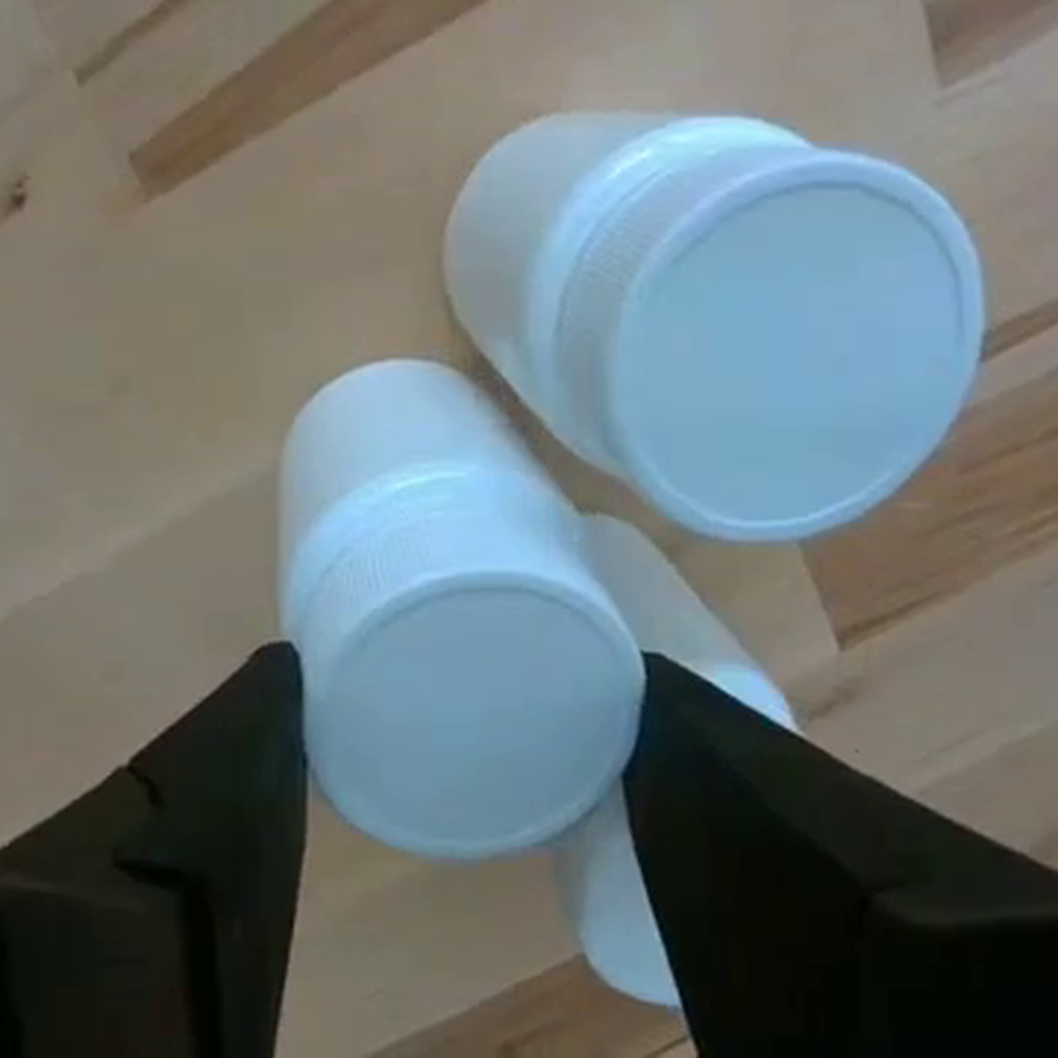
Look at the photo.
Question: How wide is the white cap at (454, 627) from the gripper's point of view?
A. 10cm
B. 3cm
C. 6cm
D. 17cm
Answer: B.

